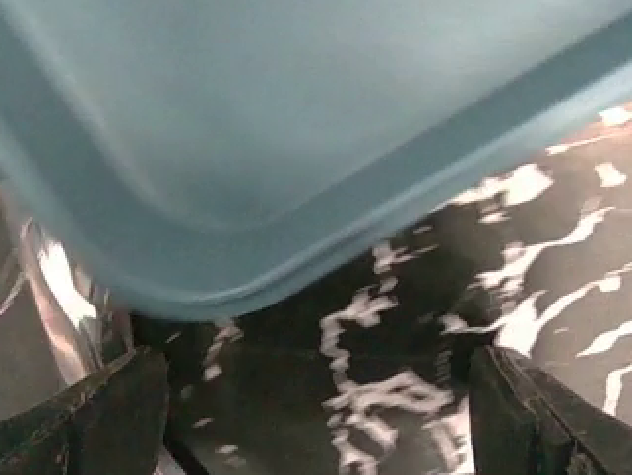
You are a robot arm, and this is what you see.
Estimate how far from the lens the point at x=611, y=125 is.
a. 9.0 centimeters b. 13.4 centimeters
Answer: b.
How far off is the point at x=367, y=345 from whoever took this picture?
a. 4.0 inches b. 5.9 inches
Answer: b.
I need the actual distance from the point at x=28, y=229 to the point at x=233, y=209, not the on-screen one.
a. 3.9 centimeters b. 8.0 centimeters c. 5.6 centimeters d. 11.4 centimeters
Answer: a.
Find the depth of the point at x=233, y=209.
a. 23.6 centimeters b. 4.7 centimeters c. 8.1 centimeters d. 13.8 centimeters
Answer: d.
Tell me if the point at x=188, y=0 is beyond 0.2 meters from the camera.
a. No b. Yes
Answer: a.
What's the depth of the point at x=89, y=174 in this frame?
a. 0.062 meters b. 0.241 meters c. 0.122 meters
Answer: c.
